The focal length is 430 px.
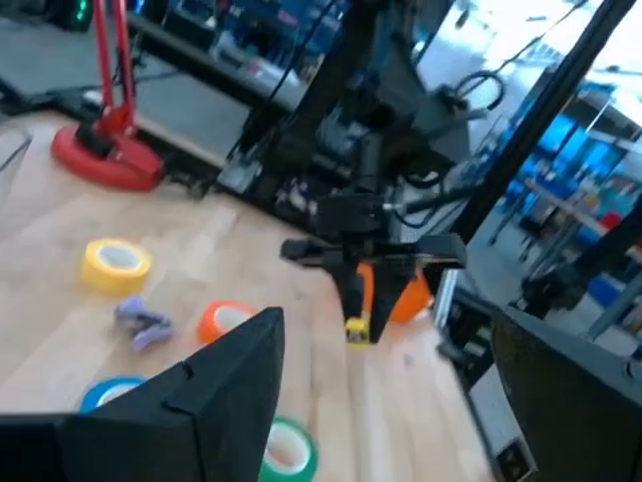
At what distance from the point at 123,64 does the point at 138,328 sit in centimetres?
39.8

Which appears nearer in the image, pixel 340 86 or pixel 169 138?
pixel 340 86

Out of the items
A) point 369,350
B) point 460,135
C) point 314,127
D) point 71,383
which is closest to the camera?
point 71,383

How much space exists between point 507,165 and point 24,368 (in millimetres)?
724

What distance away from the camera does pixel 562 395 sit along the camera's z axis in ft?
0.242

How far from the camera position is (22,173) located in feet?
1.768

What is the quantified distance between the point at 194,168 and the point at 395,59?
0.427 meters

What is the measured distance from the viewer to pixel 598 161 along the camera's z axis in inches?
175.82

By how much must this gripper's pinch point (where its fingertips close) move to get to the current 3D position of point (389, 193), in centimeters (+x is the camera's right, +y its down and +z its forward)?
(4.9, -6.5, 30.0)

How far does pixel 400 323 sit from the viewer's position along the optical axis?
0.689 metres

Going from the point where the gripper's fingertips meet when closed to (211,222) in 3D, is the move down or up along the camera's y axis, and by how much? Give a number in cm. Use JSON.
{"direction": "up", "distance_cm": 4.7}

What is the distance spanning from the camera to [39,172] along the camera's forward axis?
559mm

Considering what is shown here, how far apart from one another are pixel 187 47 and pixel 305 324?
78.3cm

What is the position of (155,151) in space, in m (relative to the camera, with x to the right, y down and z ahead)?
(-0.272, -0.147, 0.733)

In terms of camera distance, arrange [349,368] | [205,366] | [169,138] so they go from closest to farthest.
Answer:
[205,366], [349,368], [169,138]

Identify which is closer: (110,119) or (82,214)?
(82,214)

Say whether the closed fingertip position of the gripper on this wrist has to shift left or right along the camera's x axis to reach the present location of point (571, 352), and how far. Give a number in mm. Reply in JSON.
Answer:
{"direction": "right", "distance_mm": 28}

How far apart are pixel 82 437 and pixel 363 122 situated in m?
0.432

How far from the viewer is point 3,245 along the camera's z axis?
42.2 cm

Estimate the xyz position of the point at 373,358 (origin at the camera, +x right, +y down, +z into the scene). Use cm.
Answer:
(7.0, 15.4, 56.4)

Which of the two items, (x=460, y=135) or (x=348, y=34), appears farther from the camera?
(x=348, y=34)

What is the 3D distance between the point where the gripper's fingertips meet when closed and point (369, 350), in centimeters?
48.8

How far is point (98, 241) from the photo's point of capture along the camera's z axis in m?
0.455

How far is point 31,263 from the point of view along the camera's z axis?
42.1 cm

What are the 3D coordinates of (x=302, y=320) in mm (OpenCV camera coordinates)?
(-22, 103, 561)

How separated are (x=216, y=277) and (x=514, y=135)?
54.8 cm

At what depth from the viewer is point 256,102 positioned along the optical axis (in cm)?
104.8
